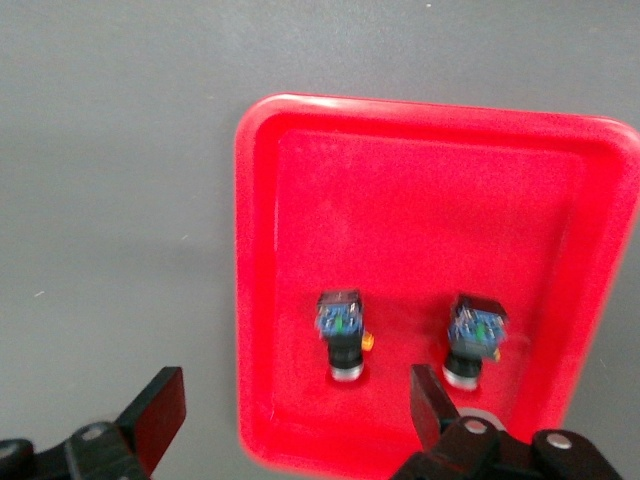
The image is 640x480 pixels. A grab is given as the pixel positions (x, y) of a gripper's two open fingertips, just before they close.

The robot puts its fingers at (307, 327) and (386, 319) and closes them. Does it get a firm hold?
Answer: Yes

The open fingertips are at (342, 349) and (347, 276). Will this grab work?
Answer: No

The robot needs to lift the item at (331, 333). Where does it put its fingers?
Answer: [[316, 332], [380, 323]]

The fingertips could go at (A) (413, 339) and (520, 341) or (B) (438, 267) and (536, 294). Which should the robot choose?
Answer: A

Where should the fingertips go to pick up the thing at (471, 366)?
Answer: [[416, 321], [516, 347]]

